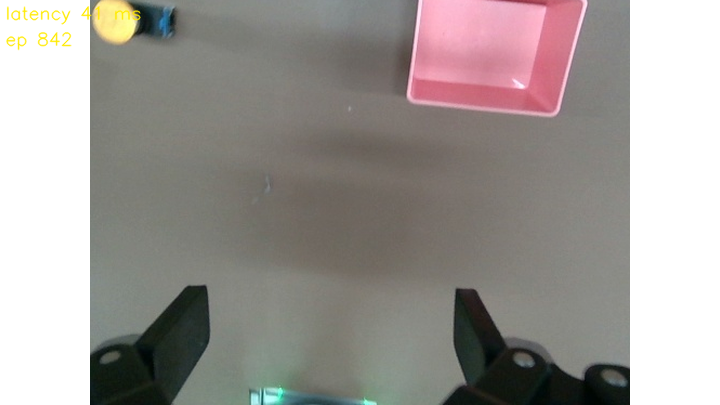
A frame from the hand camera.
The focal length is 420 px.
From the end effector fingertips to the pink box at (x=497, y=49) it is 357 mm.
